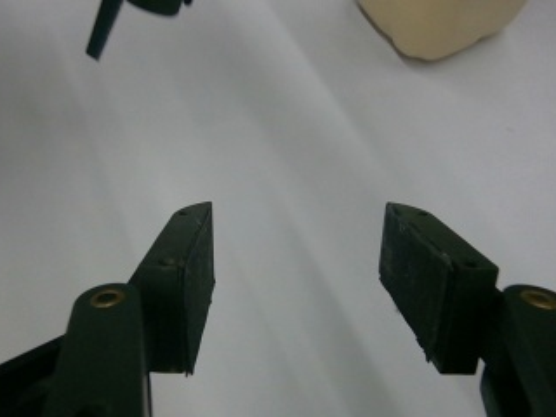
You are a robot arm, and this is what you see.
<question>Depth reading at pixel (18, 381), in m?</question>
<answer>0.06</answer>
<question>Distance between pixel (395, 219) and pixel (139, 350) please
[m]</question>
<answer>0.07</answer>
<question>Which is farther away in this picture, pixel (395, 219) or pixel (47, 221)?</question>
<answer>pixel (47, 221)</answer>
